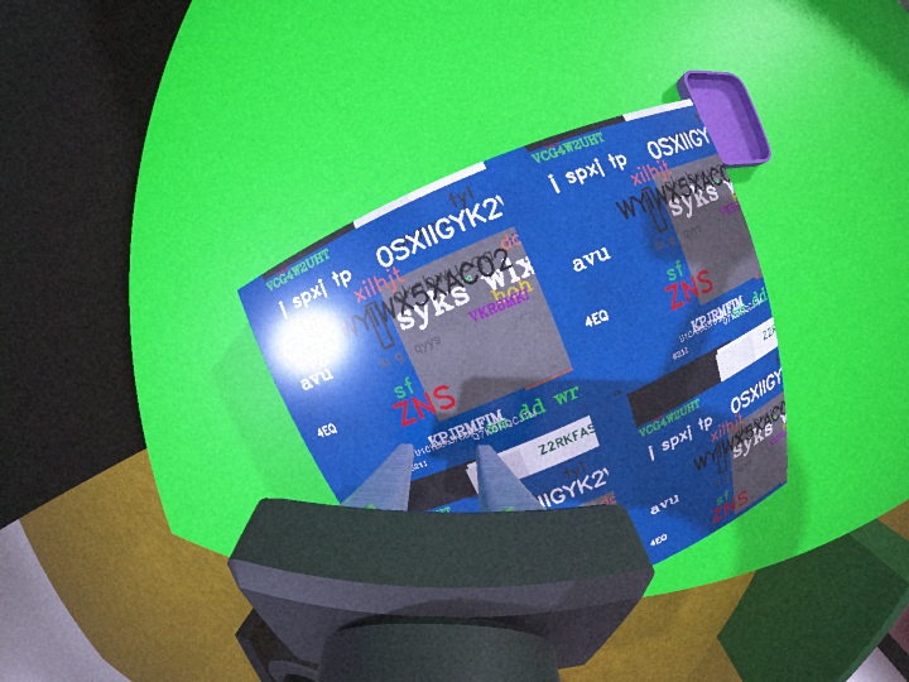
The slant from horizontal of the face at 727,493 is 0°.
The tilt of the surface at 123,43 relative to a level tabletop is 90°.
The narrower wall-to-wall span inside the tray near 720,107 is 5.1 cm.
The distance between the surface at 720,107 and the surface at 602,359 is 18.8 cm.
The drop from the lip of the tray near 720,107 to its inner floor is 0.9 cm.
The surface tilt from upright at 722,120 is 90°.
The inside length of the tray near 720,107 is 6.0 cm.
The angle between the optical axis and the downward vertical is 9°.
